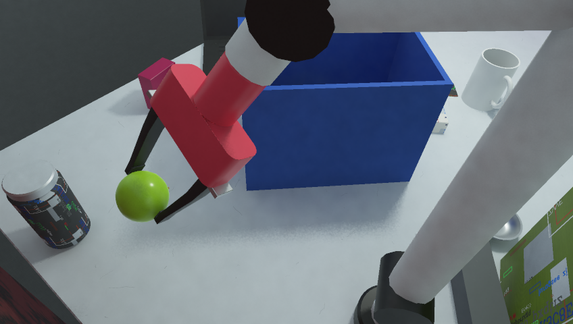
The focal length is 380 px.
Along the camera's viewing axis, the mug located at (x=490, y=79) is 0.786 m out.
Measured from the camera, the surface at (x=280, y=21) is 0.266 m away.
Between the surface at (x=233, y=231) and the jar located at (x=46, y=203), the lens is nearest to the jar located at (x=46, y=203).
The 3D distance between the mug located at (x=490, y=79) and the jar located at (x=46, y=203) comes to 0.829 m.
The Euclidean distance from the surface at (x=233, y=231) to the surface at (x=220, y=156) measures 0.297 m.
In this photo, of the surface at (x=220, y=156) and the surface at (x=510, y=287), the one closer to the camera is the surface at (x=220, y=156).
The straight-line distance between the surface at (x=541, y=17) and the surface at (x=510, y=287) is 0.465 m.
Comparing how far the surface at (x=561, y=76) and the surface at (x=61, y=202) are from the camera, the nearer is the surface at (x=561, y=76).
